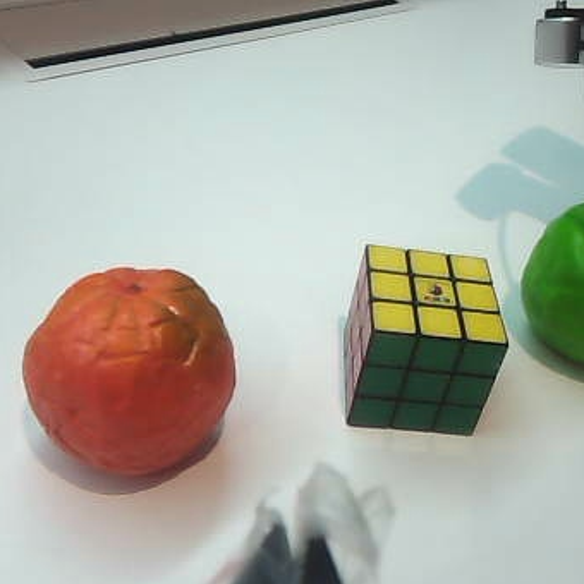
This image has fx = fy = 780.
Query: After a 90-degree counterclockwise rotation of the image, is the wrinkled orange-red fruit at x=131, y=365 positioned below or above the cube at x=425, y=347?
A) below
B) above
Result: A
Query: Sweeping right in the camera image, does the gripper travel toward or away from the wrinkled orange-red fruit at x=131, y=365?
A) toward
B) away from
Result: B
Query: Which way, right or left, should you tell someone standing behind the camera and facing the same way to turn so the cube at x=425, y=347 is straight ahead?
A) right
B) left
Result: A
